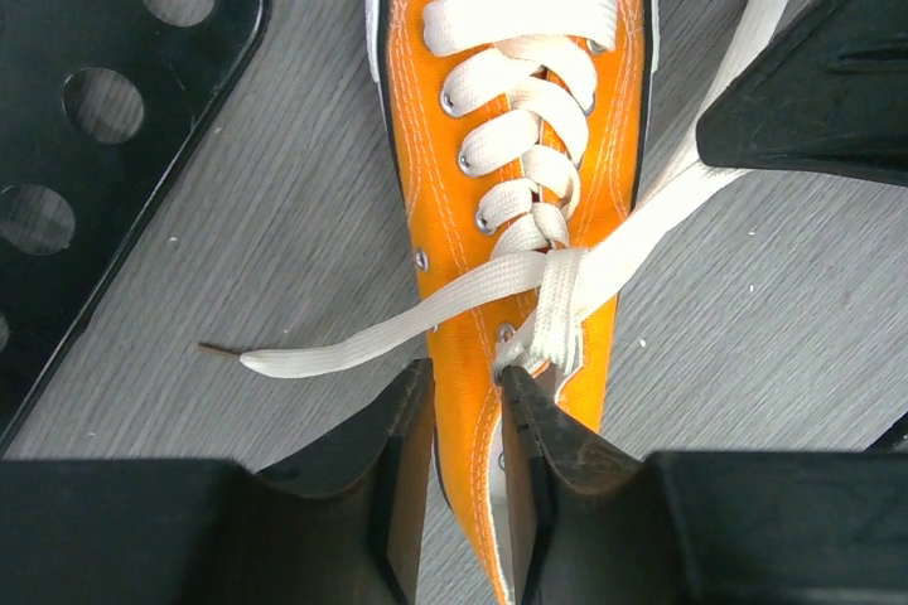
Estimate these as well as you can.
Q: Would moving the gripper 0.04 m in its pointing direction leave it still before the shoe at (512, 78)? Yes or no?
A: Yes
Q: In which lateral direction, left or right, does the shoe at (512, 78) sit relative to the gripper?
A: Right
